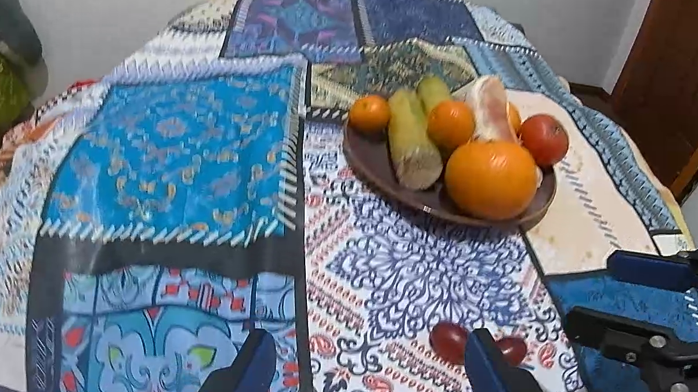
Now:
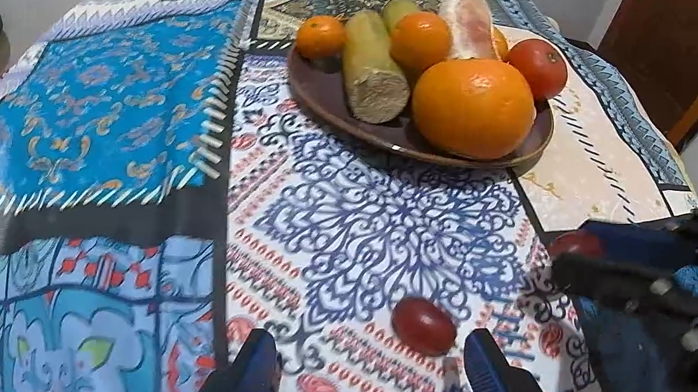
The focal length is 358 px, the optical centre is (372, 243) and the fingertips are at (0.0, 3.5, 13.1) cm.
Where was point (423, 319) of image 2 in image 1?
[452, 338]
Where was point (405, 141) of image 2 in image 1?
[438, 205]
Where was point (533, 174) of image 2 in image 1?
[538, 229]
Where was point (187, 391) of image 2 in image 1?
[275, 388]
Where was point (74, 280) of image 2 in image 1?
[179, 301]
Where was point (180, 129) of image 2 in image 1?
[260, 186]
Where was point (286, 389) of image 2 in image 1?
[354, 385]
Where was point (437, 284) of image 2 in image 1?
[463, 313]
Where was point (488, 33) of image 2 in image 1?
[504, 112]
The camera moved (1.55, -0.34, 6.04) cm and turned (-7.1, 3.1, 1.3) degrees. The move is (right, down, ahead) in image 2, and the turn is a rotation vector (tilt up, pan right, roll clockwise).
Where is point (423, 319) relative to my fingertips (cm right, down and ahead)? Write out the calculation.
Match in image 1: (452, 338)
Lens distortion: too large to triangulate
Depth by eye ≈ 14.0 cm
Right of the camera = (x - centre x) · depth / focal length = (423 - 372) · 14.0 / 358 = 2.0 cm
Down from the camera = (y - centre y) · depth / focal length = (319 - 243) · 14.0 / 358 = 3.0 cm
From the fingertips = (right, down, depth) - fingertips = (2.0, 3.0, 14.0) - (0.0, 3.5, 13.1) = (2.0, -0.5, 0.9) cm
Between the fingers? maybe
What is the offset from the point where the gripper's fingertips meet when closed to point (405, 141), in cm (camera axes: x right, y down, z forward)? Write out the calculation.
Match in image 1: (438, 205)
Lens distortion: too large to triangulate
Depth by eye ≈ 19.7 cm
Right of the camera ≈ 1.9 cm
Down from the camera ≈ -5.8 cm
From the fingertips = (right, down, depth) - fingertips = (1.9, -5.8, 19.7) - (0.0, 3.5, 13.1) = (1.9, -9.3, 6.6) cm
Between the fingers? no
